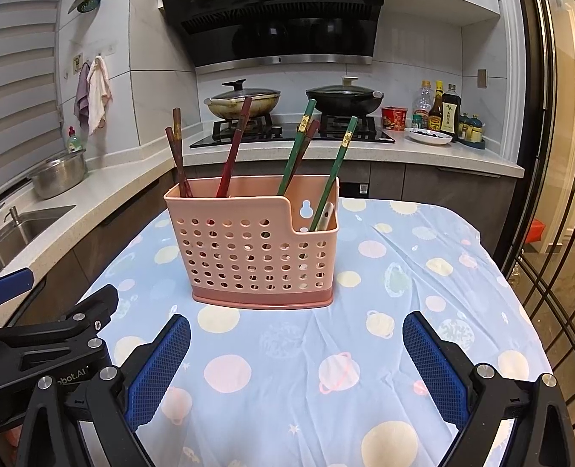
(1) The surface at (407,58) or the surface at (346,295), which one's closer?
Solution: the surface at (346,295)
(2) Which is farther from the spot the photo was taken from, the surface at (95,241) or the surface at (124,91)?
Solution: the surface at (124,91)
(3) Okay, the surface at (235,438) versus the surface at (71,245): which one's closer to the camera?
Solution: the surface at (235,438)
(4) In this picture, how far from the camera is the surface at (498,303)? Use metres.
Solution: 0.282 m
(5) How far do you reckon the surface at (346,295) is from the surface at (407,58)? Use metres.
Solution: 1.343 m
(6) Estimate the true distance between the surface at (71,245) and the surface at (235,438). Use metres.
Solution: 0.516 m
